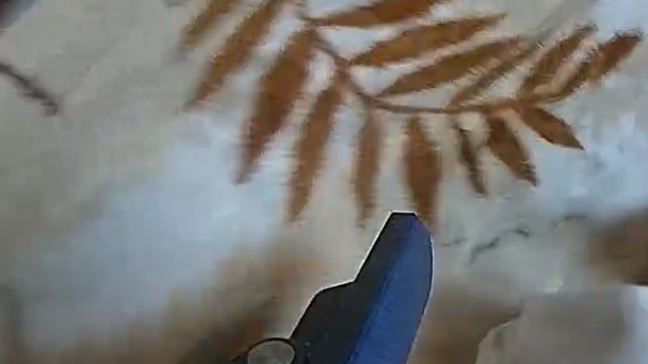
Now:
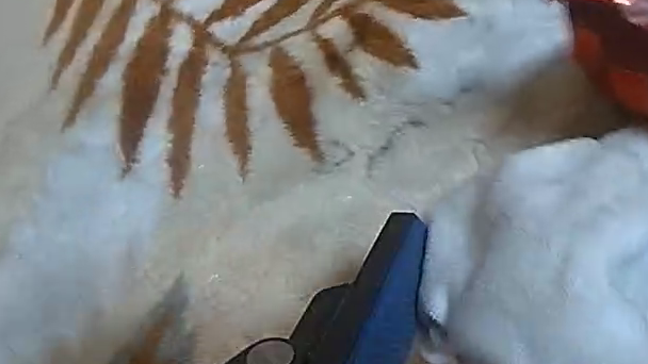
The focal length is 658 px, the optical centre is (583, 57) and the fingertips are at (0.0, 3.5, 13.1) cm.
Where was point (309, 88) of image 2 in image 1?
[438, 168]
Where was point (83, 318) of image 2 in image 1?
[167, 307]
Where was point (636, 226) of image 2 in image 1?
out of view
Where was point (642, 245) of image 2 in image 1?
out of view
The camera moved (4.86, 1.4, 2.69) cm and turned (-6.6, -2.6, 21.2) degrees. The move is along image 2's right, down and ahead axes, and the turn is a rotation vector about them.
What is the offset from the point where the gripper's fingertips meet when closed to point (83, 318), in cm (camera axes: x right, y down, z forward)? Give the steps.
Same point in image 1: (167, 307)
Lens distortion: too large to triangulate
Depth by eye ≈ 11.3 cm
Right of the camera ≈ -11.9 cm
Down from the camera ≈ 6.2 cm
Offset = (right, down, depth) − fingertips = (-11.9, 6.2, 11.3) − (0.0, 3.5, 13.1) = (-11.9, 2.7, -1.8) cm
Between the fingers? no
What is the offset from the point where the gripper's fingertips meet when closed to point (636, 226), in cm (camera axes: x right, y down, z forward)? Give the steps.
Same point in image 1: out of view, so can't triangulate
Depth by eye ≈ 11.5 cm
Right of the camera = (x − centre x) × depth ÷ focal length = (636 − 583) × 11.5 ÷ 658 = 0.9 cm
Down from the camera = (y − centre y) × depth ÷ focal length = (226 − 57) × 11.5 ÷ 658 = 3.0 cm
Offset = (right, down, depth) − fingertips = (0.9, 3.0, 11.5) − (0.0, 3.5, 13.1) = (0.9, -0.5, -1.6) cm
Between the fingers? yes
